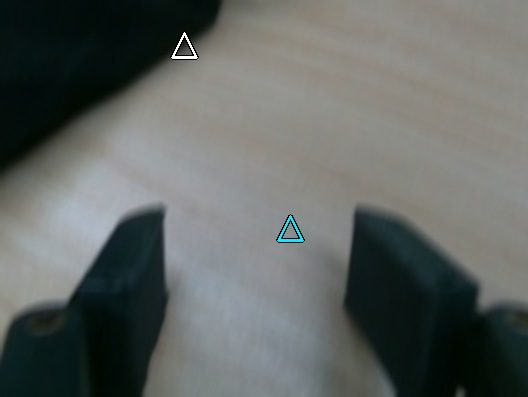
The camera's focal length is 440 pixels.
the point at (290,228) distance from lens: 5 inches.
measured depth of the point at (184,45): 7 inches.
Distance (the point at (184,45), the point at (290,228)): 4 inches.
